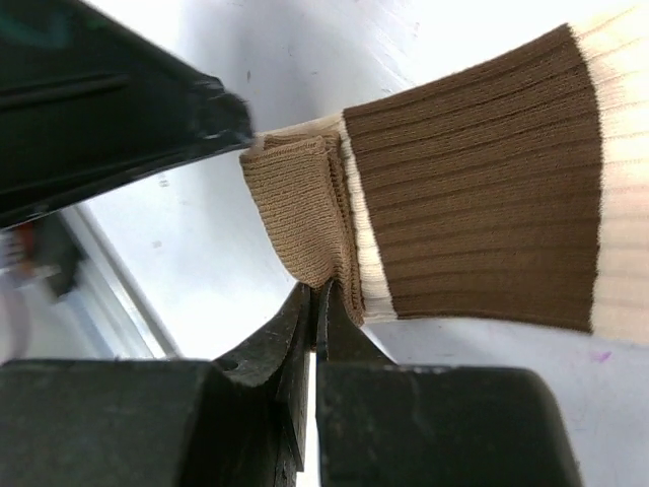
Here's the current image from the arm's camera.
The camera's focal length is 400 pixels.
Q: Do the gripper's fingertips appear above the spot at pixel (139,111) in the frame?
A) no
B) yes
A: A
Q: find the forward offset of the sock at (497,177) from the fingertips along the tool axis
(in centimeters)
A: 0.5 centimeters
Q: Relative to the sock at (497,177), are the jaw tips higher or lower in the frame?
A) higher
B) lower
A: B
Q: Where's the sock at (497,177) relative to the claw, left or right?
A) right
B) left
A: A
